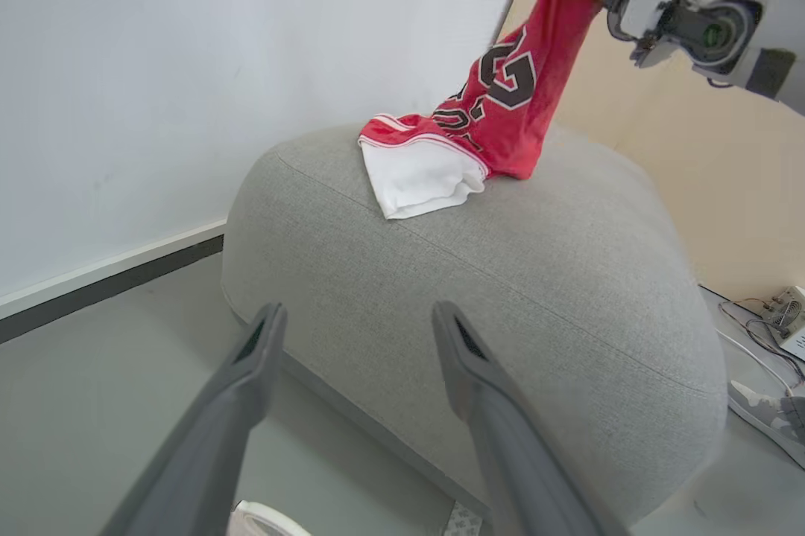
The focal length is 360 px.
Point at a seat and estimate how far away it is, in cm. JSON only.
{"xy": [506, 282], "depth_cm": 32.1}
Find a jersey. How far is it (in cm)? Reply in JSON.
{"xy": [506, 112], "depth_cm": 38.0}
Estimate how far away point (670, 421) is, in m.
0.28
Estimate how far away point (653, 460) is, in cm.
29.0
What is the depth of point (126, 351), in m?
0.52
